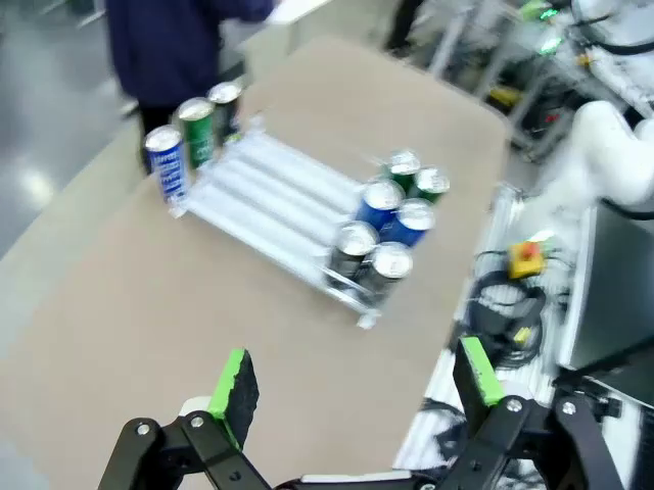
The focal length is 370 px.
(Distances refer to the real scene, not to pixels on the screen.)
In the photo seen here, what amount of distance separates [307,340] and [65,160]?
188.2cm

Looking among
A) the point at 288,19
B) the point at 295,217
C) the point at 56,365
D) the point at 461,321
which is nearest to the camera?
the point at 56,365

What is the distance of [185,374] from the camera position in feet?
1.557

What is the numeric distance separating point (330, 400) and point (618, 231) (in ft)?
3.247

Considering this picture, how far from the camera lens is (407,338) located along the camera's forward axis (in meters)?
0.559

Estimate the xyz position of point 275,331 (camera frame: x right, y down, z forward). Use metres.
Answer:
(-0.074, 0.119, 0.530)

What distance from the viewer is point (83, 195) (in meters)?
1.550

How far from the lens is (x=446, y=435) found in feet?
2.039

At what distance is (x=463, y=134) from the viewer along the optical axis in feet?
2.686

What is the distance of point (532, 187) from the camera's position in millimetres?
2122

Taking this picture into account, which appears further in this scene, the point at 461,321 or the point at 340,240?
the point at 461,321

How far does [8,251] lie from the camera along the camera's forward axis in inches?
52.36

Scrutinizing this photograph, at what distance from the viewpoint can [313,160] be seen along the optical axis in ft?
2.266

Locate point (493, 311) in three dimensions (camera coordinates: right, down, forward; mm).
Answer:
(372, 139, 762)

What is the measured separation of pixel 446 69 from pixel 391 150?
186.0 cm

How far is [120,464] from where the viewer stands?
74mm

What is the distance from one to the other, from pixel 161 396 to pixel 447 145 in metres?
0.746

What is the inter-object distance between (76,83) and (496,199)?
259.5 cm

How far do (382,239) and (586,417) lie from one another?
470mm

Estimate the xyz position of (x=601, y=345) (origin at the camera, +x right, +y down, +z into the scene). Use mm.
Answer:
(657, 229, 690)

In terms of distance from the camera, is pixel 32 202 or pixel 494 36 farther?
pixel 494 36

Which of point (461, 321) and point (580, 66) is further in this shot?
point (580, 66)

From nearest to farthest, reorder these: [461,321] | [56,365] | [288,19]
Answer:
[56,365] → [461,321] → [288,19]
